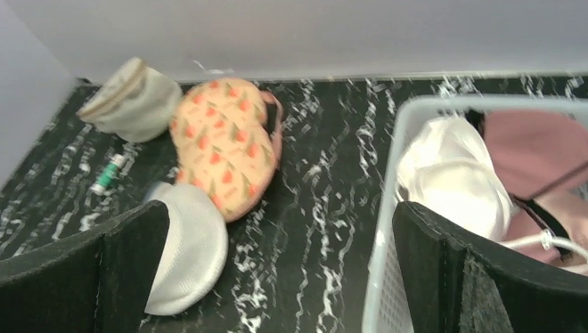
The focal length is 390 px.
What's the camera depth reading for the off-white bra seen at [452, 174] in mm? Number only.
423
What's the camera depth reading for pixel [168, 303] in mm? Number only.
520
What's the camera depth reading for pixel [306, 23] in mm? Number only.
691
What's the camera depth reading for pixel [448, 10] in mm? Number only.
608
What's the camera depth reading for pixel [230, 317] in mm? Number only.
519
